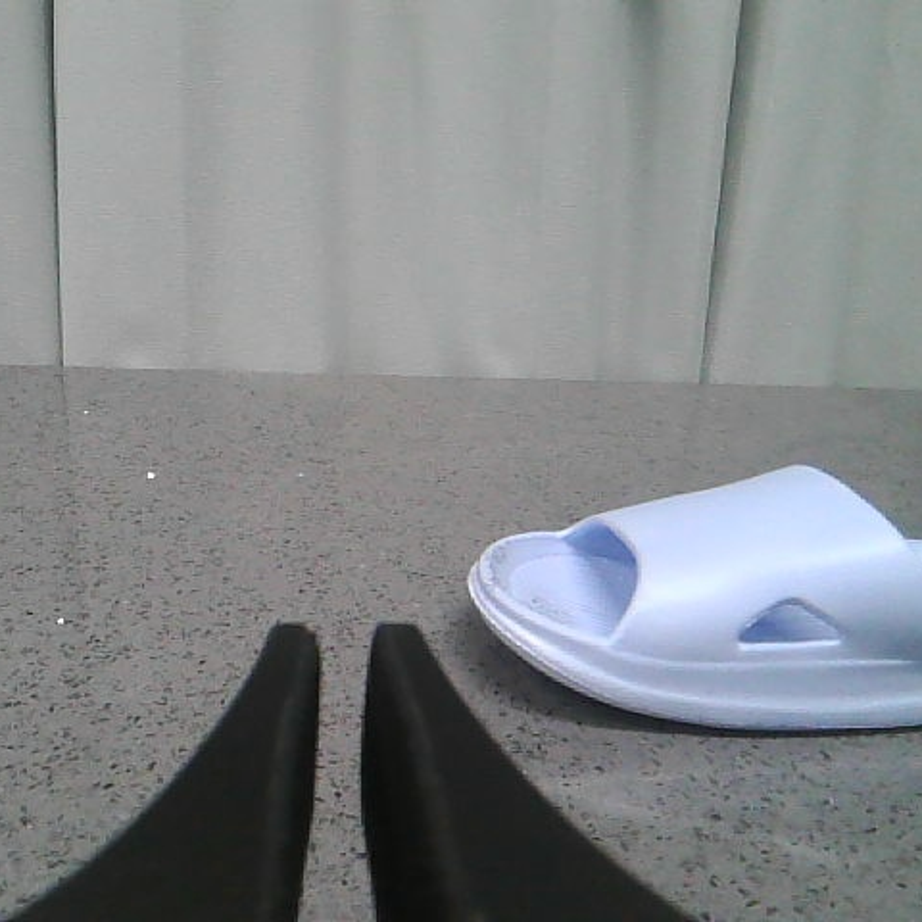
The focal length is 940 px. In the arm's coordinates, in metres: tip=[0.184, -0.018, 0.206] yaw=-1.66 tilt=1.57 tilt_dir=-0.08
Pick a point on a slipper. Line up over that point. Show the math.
Slipper: at (761, 604)
Going straight down, the gripper lands: below the picture
Gap right in the picture: about 0.125 m
Gap up in the picture: about 0.143 m
Picture right, in the arm's axes = (cos(yaw), sin(yaw)) = (cos(-1.66), sin(-1.66)) = (-0.089, -0.996)
Picture up, in the arm's axes = (-sin(yaw), cos(yaw)) = (0.996, -0.089)
Move = gap right * picture right + gap up * picture up = 0.125 * (-0.089, -0.996) + 0.143 * (0.996, -0.089) = (0.131, -0.137) m
New position = tip + move = (0.184, -0.018) + (0.131, -0.137) = (0.315, -0.155) m
Distance to move = sqrt(0.131^2 + (-0.137)^2) = 0.190 m
Lined up before the move (within 0.02 m)? 0.190 >= 0.02, so no
